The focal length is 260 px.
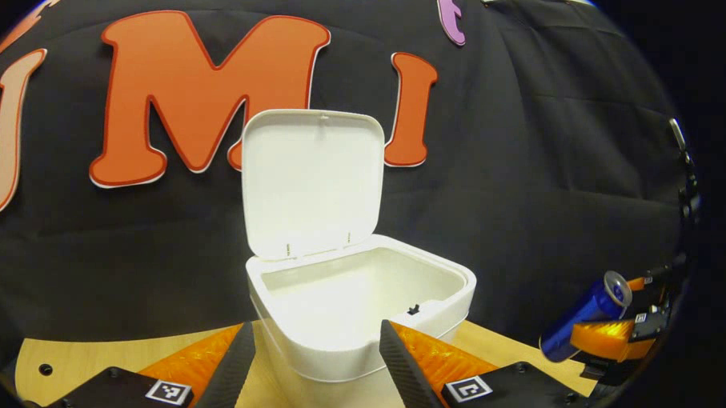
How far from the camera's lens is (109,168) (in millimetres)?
209

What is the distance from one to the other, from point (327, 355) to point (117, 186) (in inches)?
13.87

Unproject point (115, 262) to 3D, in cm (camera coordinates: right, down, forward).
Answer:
(-37.9, 10.1, 24.9)

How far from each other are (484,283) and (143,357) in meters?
0.918

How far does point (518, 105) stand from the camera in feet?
2.237

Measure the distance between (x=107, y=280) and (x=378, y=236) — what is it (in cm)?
45.3

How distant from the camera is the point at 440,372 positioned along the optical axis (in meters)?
0.084

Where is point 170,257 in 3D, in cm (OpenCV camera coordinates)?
(-29.9, 9.4, 31.2)

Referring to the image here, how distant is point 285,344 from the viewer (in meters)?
0.150

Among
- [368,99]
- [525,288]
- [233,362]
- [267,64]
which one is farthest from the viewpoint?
[525,288]

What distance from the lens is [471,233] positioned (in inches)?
28.07

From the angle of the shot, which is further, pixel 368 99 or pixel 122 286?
pixel 368 99

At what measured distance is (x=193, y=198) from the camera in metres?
0.321

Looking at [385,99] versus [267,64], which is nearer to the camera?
[267,64]

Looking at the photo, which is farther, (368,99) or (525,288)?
(525,288)

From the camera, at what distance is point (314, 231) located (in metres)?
0.344

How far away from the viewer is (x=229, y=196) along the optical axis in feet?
1.177

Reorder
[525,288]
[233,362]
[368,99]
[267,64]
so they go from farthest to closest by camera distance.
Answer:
1. [525,288]
2. [368,99]
3. [267,64]
4. [233,362]

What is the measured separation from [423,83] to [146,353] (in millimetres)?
932

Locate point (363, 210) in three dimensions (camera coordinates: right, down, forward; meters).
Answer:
(0.002, 0.012, 0.395)

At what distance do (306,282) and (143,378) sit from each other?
0.890ft

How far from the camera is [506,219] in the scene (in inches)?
27.54

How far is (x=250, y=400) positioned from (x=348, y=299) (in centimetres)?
27.0
